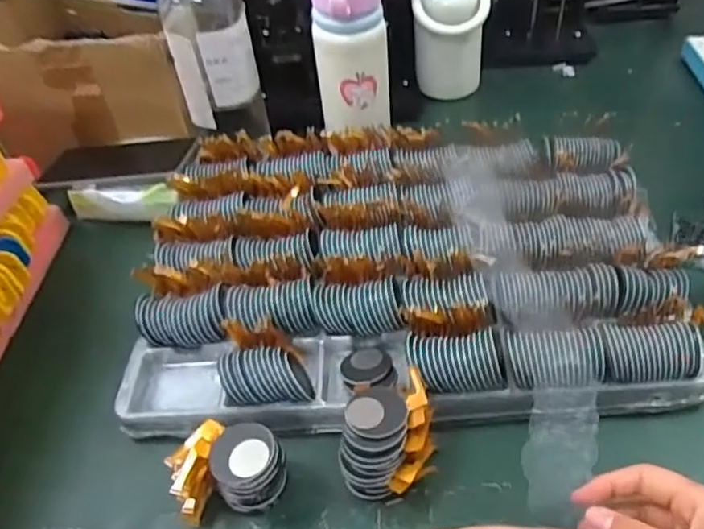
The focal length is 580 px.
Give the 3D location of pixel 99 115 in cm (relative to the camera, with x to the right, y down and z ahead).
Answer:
(-26.7, -15.8, 67.0)

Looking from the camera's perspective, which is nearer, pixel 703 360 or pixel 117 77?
pixel 703 360

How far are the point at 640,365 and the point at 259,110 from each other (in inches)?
18.68

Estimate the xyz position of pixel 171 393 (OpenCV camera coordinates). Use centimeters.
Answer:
(-13.9, 10.2, 47.2)

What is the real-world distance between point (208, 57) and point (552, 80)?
456mm

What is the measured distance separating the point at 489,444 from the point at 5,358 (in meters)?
0.408

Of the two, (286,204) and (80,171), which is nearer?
(286,204)

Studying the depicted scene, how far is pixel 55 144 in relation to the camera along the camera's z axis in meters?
0.795

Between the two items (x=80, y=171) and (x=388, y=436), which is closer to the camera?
(x=388, y=436)

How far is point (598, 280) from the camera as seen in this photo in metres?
0.442

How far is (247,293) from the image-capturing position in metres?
0.482

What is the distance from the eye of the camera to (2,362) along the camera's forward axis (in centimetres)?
51.7

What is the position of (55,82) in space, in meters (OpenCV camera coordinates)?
(-0.306, -0.188, 0.659)

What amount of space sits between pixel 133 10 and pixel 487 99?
50.1 cm

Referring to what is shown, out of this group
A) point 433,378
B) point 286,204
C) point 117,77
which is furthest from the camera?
point 117,77

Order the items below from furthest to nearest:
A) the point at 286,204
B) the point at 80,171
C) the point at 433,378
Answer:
the point at 80,171
the point at 286,204
the point at 433,378

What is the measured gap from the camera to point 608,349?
410mm

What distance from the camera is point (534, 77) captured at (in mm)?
786

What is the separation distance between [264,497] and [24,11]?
0.655 meters

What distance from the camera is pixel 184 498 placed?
1.282 ft

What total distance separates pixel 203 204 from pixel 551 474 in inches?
15.50

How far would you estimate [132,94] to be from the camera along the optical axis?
25.63 inches

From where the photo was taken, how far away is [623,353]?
1.339ft
